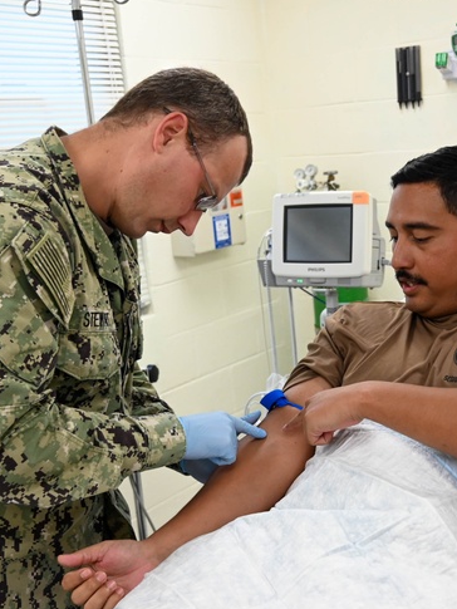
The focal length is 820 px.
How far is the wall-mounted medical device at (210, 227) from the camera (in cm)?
340.0
